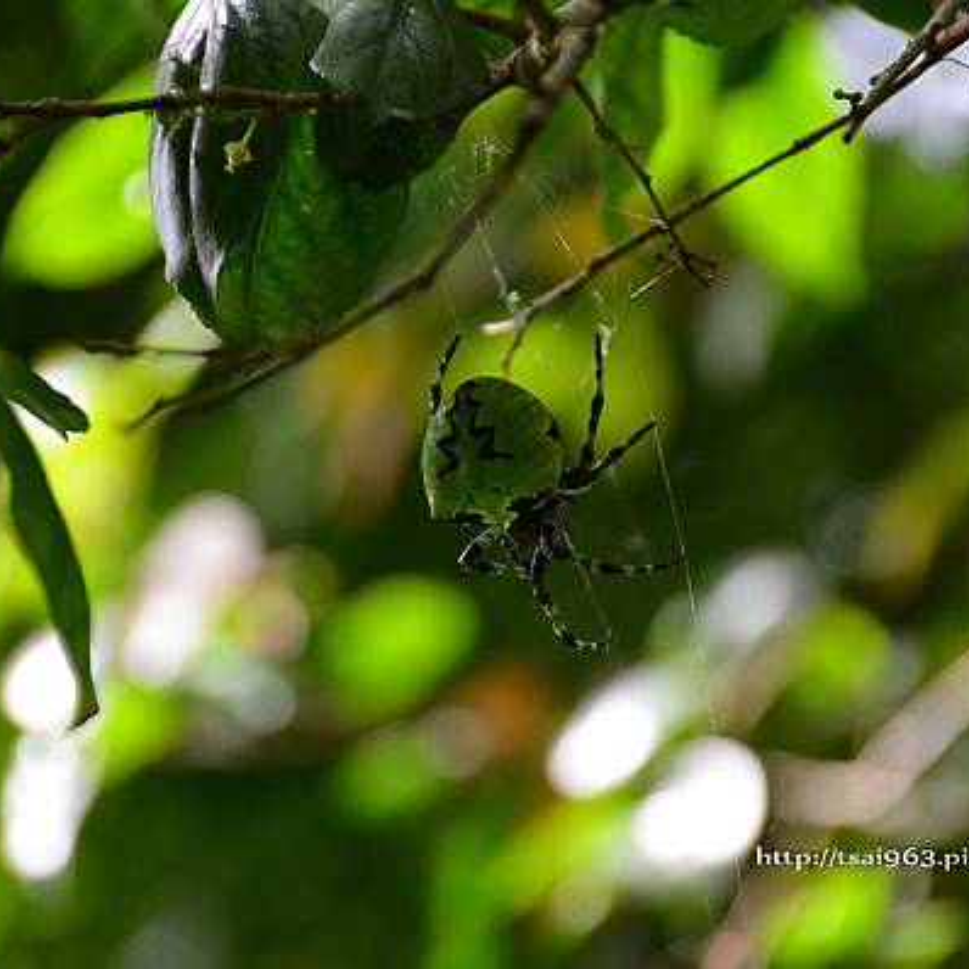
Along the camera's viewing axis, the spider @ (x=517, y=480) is 42.1 cm out.
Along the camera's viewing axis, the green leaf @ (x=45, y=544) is 38.7 cm out.
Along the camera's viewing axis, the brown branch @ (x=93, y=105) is 35.5 cm out.
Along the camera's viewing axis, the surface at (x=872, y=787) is 62.7 cm out.
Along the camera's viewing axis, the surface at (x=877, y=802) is 62.1 cm out.
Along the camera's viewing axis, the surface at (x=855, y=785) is 63.1 cm out.
